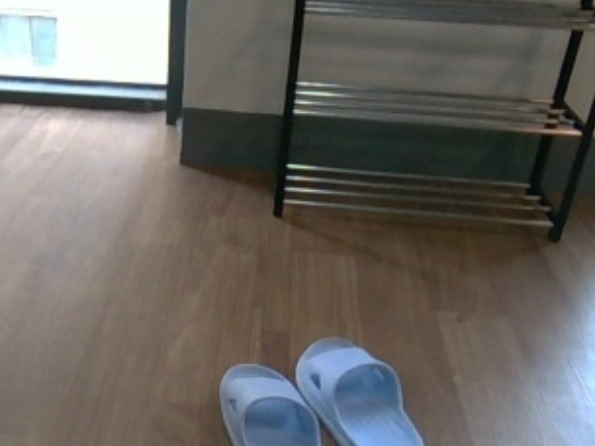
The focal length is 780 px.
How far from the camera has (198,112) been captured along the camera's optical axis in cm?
151.6

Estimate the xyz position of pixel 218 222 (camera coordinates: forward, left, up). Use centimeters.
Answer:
(134.0, 13.7, 0.1)

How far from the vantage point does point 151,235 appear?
1276 millimetres

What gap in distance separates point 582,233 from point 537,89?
26.8 cm

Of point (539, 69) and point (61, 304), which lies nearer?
point (61, 304)

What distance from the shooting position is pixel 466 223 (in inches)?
55.28

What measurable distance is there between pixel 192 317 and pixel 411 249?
411 millimetres

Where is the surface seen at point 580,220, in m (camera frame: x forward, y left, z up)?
(1.450, -0.482, -0.001)

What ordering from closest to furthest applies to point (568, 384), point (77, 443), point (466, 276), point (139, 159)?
point (77, 443), point (568, 384), point (466, 276), point (139, 159)

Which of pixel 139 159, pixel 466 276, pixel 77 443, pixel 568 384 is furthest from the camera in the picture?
pixel 139 159

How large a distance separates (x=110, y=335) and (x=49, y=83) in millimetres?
1105

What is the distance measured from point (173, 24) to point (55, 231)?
1.833 ft

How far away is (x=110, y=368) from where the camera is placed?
92.7 cm

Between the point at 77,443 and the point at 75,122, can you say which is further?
the point at 75,122

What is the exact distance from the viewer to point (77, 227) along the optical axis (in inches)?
50.75

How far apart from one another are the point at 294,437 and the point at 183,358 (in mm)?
223

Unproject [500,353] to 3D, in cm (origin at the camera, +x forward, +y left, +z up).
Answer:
(103.8, -25.7, -16.9)

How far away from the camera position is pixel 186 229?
1.31m

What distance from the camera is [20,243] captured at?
1.22 meters

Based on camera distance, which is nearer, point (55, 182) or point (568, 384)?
point (568, 384)

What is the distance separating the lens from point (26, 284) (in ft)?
3.63

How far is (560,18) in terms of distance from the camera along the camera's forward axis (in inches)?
52.42

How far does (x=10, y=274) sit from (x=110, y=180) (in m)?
0.40
